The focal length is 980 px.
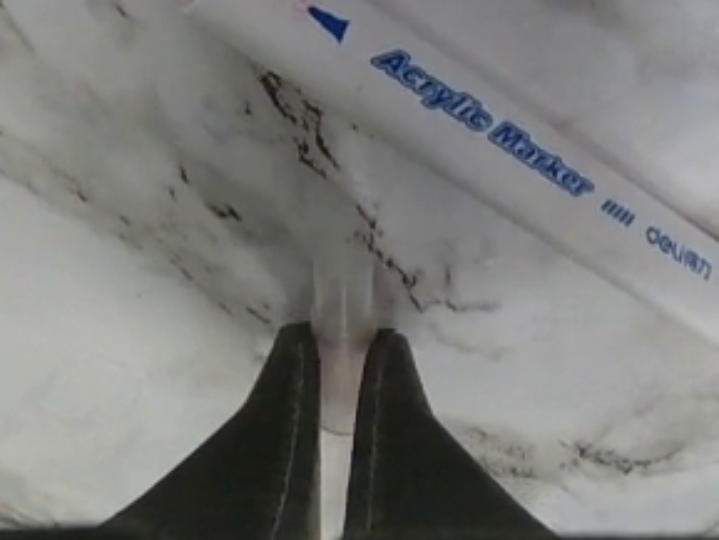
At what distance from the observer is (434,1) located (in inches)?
4.38

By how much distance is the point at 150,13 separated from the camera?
0.375 feet

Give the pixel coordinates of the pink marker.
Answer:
(394, 88)

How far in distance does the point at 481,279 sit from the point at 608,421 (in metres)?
0.042

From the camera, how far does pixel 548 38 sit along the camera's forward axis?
4.48 inches

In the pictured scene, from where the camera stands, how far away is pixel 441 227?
0.137 meters

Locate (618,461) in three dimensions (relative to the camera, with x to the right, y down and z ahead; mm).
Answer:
(47, 35, 176)

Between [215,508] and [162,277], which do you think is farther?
[162,277]

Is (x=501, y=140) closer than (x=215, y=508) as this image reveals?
No

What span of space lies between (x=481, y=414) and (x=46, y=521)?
9.2 cm

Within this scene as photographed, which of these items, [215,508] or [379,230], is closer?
[215,508]

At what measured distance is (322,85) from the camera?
10.7 centimetres

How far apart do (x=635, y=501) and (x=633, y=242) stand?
79 millimetres

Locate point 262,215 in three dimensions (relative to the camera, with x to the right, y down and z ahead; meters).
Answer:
(-0.013, -0.008, 0.136)

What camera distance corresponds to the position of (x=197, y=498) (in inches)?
3.39

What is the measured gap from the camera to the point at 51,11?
0.115 meters

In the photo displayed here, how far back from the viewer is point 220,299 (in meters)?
0.149

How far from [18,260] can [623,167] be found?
87mm
